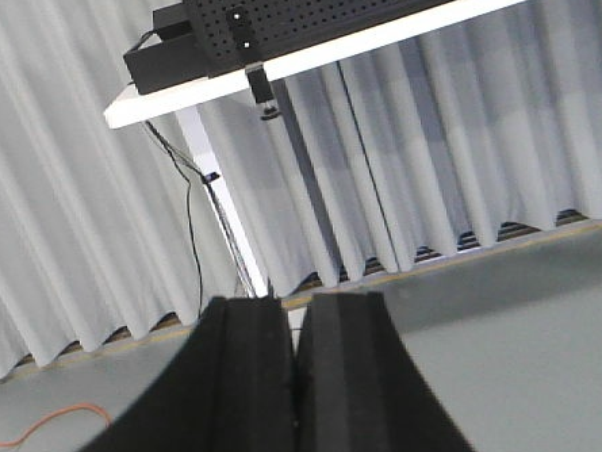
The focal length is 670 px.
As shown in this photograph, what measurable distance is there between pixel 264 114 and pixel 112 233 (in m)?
1.057

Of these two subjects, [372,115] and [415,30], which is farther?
[372,115]

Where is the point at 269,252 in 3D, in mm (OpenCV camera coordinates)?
(-90, 77, 1958)

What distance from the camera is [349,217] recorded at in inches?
74.93

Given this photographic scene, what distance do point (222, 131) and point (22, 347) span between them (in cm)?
99.2

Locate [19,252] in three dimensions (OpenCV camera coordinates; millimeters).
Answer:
(-844, 78, 2026)

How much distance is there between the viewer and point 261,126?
182.5 centimetres

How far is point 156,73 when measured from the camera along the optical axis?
3.548 feet

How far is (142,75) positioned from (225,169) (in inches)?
30.26

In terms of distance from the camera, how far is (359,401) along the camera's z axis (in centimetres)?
9.0

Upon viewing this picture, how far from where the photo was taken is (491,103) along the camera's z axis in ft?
5.846

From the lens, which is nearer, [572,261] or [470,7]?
[470,7]

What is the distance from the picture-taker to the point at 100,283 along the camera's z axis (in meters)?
2.039

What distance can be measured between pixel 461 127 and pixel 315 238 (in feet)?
1.661

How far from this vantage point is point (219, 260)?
1.993 m

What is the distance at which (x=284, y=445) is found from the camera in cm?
8.4

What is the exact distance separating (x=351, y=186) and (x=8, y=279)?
1053 mm

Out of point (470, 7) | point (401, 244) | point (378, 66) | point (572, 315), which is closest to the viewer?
point (470, 7)

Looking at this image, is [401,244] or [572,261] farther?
[401,244]

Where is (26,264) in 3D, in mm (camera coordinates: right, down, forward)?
(-830, 115, 2046)

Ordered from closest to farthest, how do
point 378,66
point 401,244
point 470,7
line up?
point 470,7, point 378,66, point 401,244

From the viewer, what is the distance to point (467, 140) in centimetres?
179.7

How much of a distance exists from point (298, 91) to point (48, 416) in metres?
1.129
